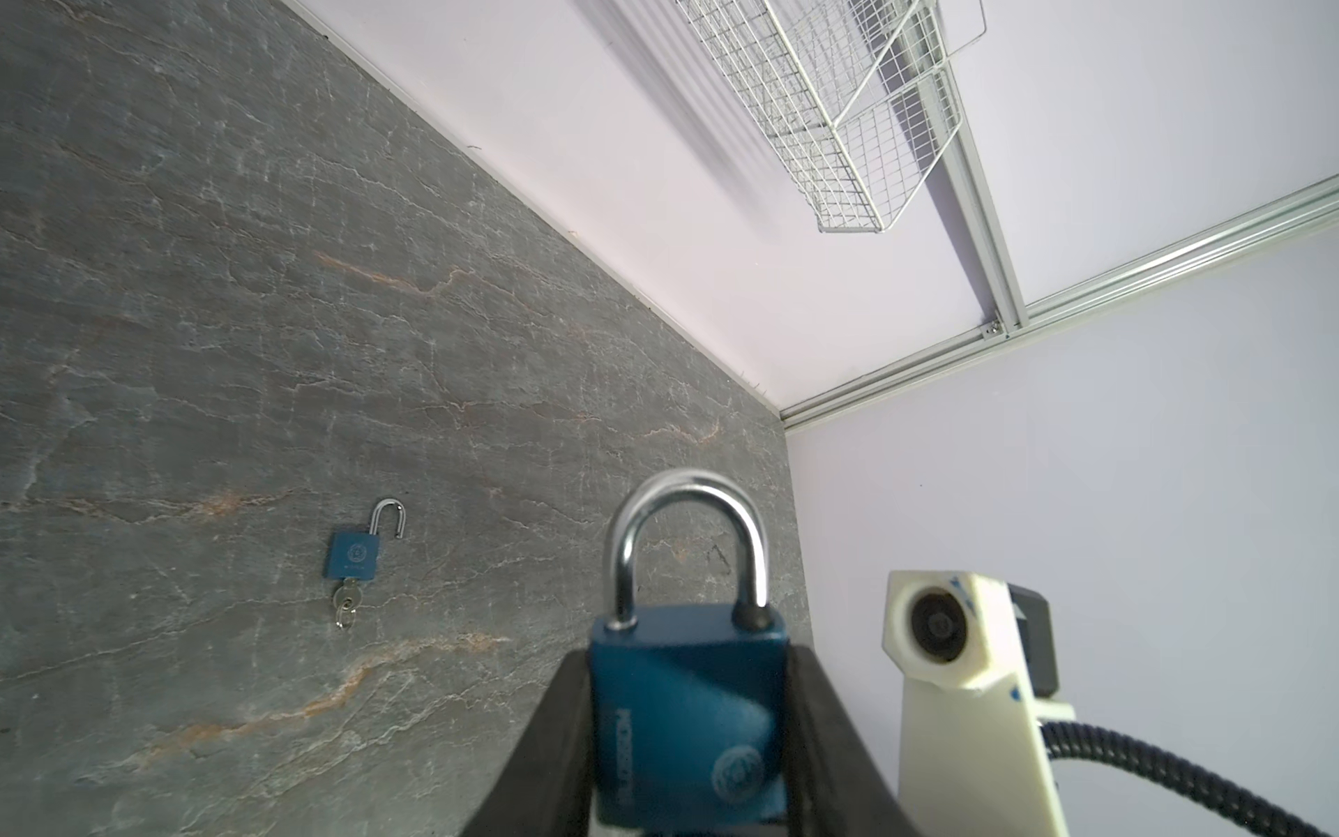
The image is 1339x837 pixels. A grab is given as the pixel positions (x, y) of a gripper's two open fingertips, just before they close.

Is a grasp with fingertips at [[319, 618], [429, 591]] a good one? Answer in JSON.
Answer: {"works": false, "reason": "slips"}

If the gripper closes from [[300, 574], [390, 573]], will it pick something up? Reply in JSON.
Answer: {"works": true}

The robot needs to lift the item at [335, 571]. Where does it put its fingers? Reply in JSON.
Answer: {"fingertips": [[300, 567], [390, 571]]}

